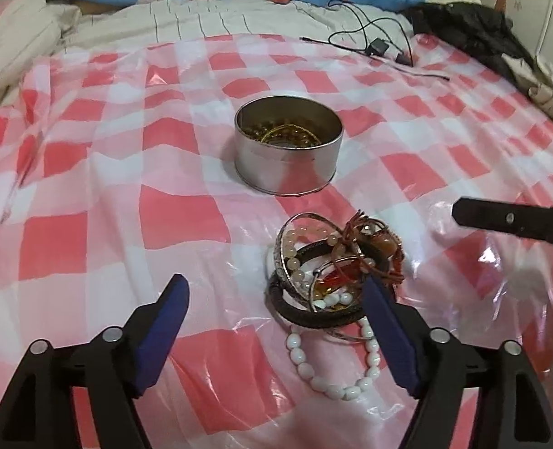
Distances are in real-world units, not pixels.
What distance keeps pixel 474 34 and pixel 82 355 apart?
97.0 cm

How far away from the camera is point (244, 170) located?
240 millimetres

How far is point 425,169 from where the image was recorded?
0.258 m

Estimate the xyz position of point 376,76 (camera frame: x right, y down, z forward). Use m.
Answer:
(0.175, -0.252, 0.412)

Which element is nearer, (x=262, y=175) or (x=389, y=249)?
(x=389, y=249)

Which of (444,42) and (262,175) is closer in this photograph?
(262,175)

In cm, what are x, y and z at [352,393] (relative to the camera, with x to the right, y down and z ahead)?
(4.2, 9.6, 13.3)

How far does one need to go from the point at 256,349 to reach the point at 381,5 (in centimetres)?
118.9

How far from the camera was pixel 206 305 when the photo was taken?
0.479 ft

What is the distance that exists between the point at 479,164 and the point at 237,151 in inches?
11.79

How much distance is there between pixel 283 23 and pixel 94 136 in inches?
22.97

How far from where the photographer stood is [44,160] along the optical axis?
7.88 inches

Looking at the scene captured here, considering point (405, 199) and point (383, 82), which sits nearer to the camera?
point (405, 199)

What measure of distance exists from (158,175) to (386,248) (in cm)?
17.9

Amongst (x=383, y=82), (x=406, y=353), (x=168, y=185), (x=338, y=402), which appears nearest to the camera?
(x=406, y=353)

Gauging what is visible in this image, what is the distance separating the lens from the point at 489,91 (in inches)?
17.77

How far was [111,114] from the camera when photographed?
0.283 meters

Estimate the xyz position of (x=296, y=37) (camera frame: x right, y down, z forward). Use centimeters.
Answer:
(4.7, -44.0, 55.5)

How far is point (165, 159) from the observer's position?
21.6 cm

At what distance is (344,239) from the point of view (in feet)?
0.626

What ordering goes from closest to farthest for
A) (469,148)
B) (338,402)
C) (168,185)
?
1. (338,402)
2. (168,185)
3. (469,148)

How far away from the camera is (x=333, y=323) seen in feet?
0.469

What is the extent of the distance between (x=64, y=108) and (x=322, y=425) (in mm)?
424
